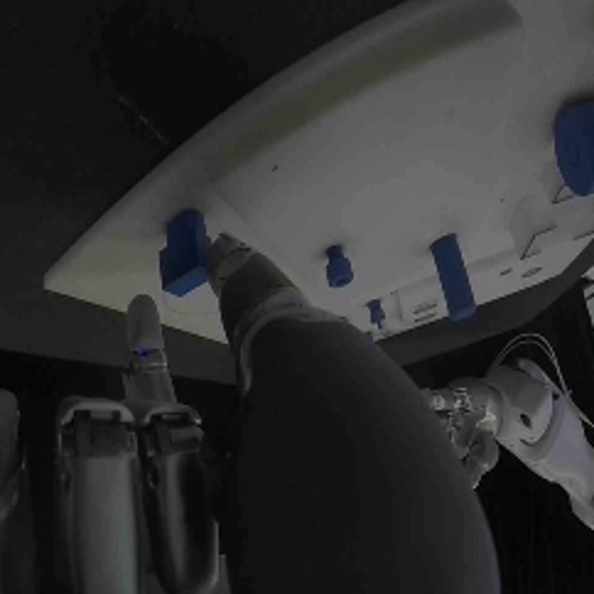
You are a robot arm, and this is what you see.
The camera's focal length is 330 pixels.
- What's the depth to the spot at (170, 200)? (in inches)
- ~5 inches
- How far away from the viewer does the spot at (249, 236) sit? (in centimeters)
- ~16 centimeters
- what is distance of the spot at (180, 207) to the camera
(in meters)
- ~0.14 meters
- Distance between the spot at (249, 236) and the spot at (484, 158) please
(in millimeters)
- ~115 millimeters
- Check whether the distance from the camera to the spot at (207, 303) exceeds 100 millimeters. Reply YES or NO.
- YES
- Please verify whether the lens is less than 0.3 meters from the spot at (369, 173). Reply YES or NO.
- YES
